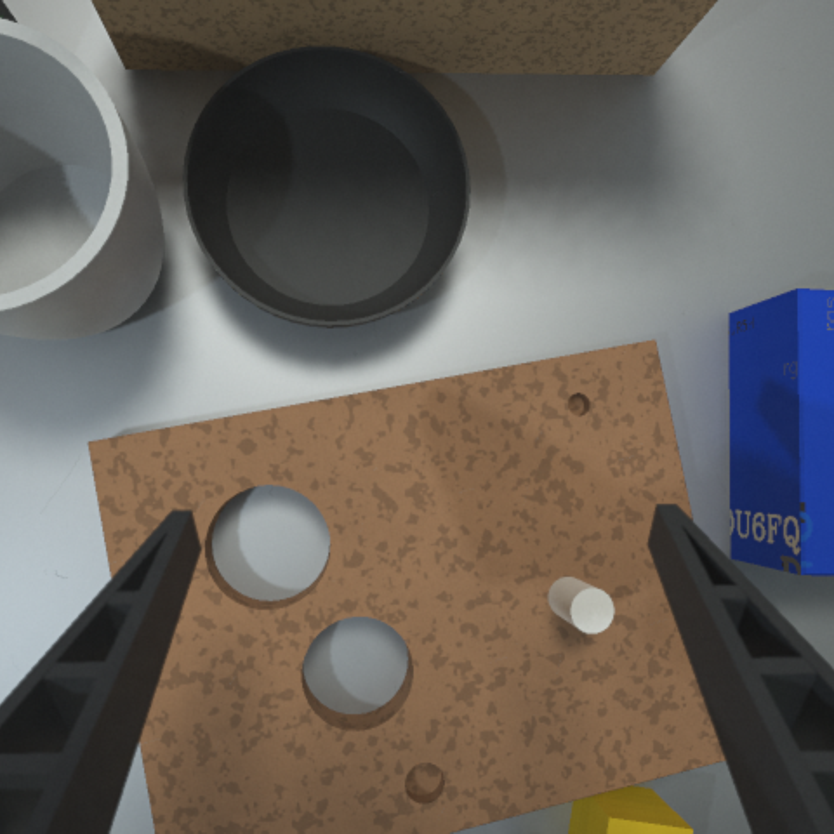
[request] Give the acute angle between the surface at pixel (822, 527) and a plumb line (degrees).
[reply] 90 degrees
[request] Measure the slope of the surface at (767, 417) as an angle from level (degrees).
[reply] 90 degrees
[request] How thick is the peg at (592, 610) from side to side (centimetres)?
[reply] 1.2 cm
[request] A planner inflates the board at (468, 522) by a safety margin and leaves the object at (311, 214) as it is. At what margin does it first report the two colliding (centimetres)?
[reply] 1.9 cm
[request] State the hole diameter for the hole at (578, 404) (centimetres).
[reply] 0.7 cm
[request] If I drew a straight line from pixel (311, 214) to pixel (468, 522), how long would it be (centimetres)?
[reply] 10.5 cm
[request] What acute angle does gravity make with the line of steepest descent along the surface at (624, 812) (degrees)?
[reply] 1 degree
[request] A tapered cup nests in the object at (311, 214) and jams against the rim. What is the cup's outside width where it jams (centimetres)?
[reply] 7.9 cm
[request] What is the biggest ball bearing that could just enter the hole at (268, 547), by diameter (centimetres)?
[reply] 3.5 cm
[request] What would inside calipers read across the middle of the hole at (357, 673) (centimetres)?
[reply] 3.2 cm
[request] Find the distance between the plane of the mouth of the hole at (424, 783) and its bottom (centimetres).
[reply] 0.5 cm
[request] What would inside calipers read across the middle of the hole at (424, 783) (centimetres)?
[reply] 1.1 cm
